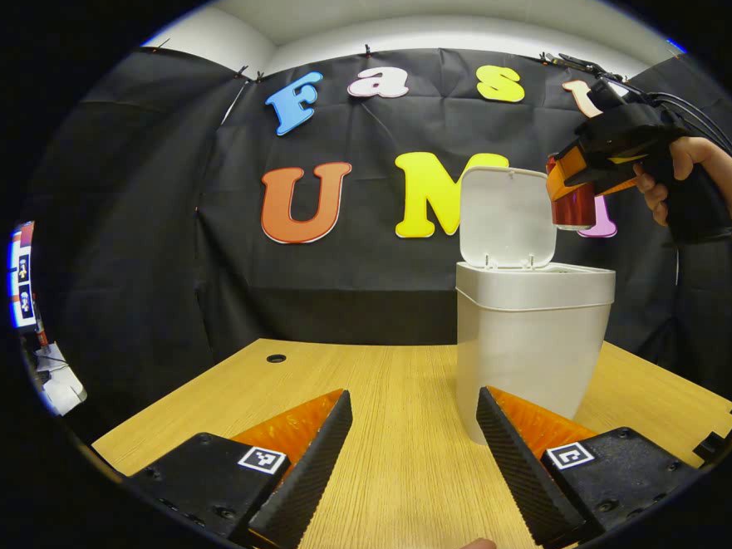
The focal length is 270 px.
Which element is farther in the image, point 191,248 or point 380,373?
point 191,248

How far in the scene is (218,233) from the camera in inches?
29.61

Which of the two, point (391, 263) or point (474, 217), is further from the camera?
point (391, 263)

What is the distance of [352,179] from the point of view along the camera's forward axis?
2.385 feet

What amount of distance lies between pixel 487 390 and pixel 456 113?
34.81 inches

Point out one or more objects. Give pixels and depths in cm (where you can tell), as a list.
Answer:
- pale wood-grain tabletop [393, 395]: 43.4 cm
- red pop can [573, 207]
- white plastic desktop garbage bin [533, 345]: 22.1 cm

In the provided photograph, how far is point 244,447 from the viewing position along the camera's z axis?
7.3 cm

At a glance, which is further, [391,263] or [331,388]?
[391,263]

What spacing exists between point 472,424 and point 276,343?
0.62m

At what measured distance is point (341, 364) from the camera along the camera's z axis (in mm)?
595

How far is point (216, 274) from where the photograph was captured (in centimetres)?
77.0

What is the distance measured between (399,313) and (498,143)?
0.66 meters

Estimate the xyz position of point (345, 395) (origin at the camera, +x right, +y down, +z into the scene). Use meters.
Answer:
(-0.015, 0.078, 0.137)

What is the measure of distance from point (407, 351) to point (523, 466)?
629mm

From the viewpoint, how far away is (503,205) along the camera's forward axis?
1.179 ft

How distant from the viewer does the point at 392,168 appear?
70.4cm

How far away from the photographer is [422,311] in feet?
2.27

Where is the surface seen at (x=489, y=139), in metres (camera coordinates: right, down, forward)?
(0.354, -0.484, 0.654)
